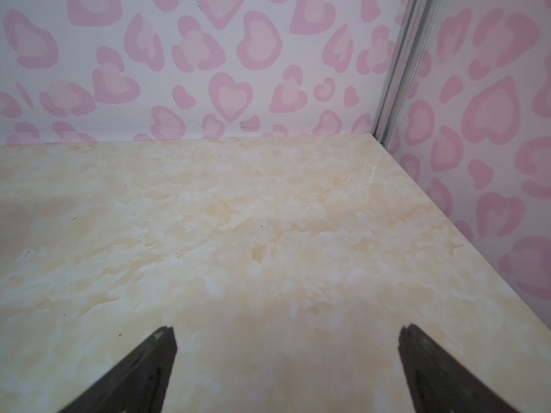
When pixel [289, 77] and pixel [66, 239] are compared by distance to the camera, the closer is pixel [66, 239].
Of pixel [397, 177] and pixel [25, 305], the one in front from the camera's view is pixel [25, 305].
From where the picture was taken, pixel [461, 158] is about 319 mm away.
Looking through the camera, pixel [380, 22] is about 364 mm away.
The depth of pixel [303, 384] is 159 mm.
